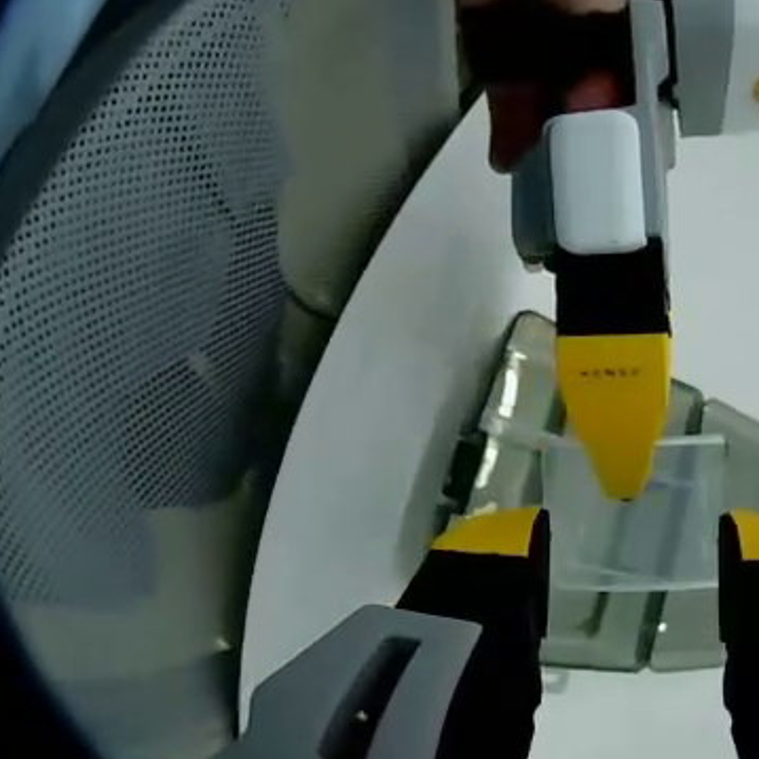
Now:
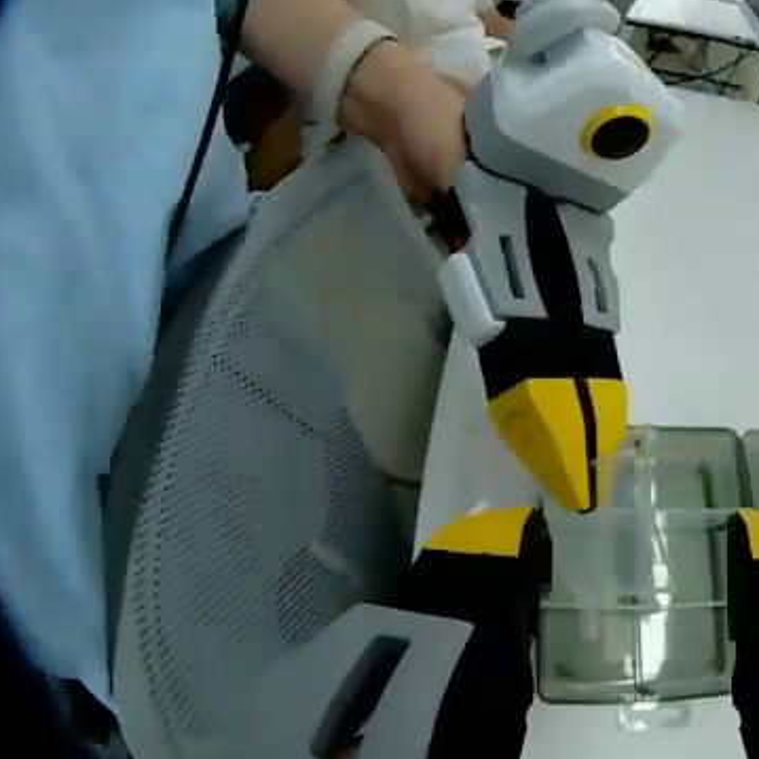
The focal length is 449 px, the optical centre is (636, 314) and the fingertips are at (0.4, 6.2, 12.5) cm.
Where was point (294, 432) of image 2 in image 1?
[209, 211]
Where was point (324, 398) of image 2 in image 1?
[259, 185]
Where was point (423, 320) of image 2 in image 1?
[405, 141]
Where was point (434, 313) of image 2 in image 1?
[418, 138]
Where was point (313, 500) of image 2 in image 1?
[205, 297]
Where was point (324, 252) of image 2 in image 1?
[335, 15]
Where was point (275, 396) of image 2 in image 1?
[206, 163]
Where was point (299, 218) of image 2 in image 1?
out of view
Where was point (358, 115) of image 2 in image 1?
out of view
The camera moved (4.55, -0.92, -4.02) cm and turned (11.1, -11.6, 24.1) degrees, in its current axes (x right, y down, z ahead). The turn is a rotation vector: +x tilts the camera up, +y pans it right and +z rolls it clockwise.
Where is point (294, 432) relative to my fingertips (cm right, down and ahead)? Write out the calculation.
Match in image 1: (209, 211)
Lens distortion: too large to triangulate
Depth by eye ≈ 19.8 cm
Right of the camera ≈ -19.8 cm
Down from the camera ≈ 6.8 cm
From the fingertips = (right, down, depth) - fingertips = (-19.8, 6.8, 19.8) - (0.4, 6.2, 12.5) = (-20.2, 0.6, 7.3) cm
If I closed now, would that point be between the fingertips? no
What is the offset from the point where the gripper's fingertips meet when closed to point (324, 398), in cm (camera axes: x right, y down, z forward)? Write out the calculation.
Match in image 1: (259, 185)
Lens distortion: too large to triangulate
Depth by eye ≈ 22.3 cm
Right of the camera ≈ -19.1 cm
Down from the camera ≈ 5.1 cm
From the fingertips = (right, down, depth) - fingertips = (-19.1, 5.1, 22.3) - (0.4, 6.2, 12.5) = (-19.5, -1.1, 9.8) cm
If I closed now, would that point be between the fingertips? no
